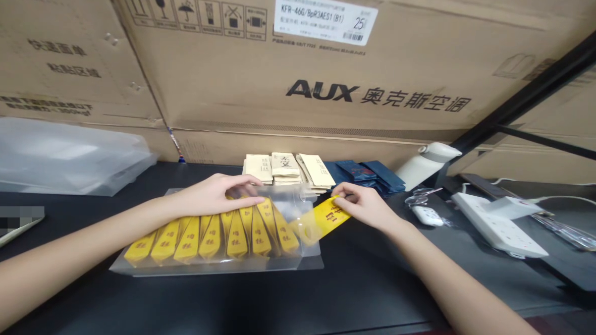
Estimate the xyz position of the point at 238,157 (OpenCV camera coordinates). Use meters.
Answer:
(-0.162, -0.033, 0.416)

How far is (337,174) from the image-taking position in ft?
1.332

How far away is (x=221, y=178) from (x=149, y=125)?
25.8 centimetres

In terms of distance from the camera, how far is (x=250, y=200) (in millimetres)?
233

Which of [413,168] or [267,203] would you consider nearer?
[267,203]

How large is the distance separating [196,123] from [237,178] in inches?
8.22

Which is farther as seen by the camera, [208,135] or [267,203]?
[208,135]

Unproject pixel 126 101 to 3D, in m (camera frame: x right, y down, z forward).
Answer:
(-0.316, -0.161, 0.272)

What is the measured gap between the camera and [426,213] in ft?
1.237

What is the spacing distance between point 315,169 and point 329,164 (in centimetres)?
9.1

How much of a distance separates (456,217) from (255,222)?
1.620ft

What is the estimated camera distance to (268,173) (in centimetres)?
33.5

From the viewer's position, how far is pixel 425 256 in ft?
0.737

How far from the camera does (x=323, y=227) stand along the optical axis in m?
0.270

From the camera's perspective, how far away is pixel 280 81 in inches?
11.04

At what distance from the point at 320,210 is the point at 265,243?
0.403 feet

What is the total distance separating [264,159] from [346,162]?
221 mm

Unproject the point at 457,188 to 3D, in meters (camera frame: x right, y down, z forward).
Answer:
(0.550, 0.098, 0.602)

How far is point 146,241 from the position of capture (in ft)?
0.583

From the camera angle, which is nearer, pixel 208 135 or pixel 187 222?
pixel 187 222

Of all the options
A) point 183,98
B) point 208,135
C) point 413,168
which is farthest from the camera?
point 413,168

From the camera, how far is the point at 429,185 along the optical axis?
0.518 meters

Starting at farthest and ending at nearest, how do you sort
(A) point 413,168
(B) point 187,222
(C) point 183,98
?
1. (A) point 413,168
2. (C) point 183,98
3. (B) point 187,222
